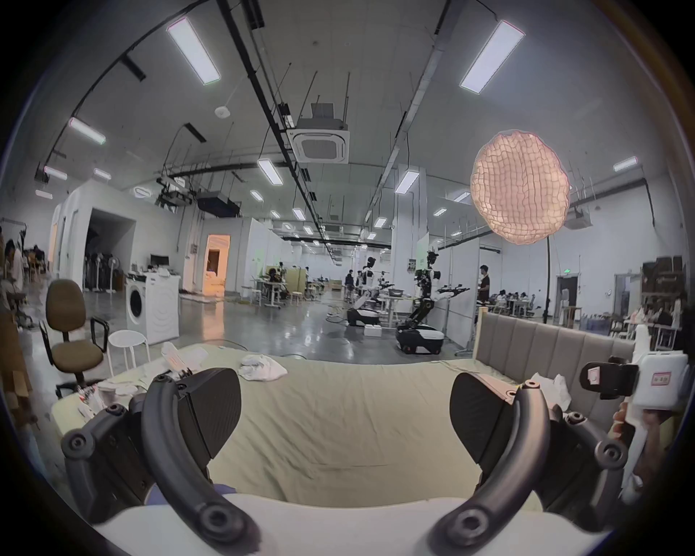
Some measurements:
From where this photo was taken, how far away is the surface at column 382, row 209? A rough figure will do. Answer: Approx. 7.55m
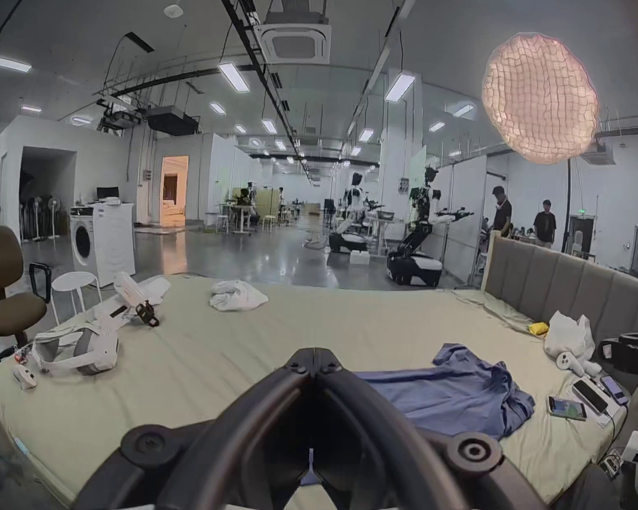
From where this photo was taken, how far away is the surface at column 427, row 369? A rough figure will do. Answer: Approx. 0.55m
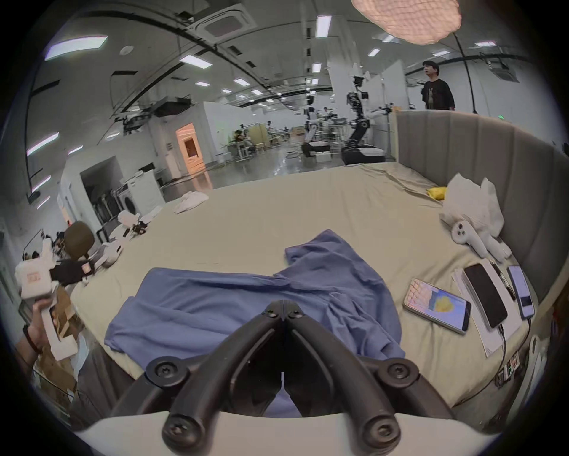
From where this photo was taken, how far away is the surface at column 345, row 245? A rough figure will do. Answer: Approx. 0.37m
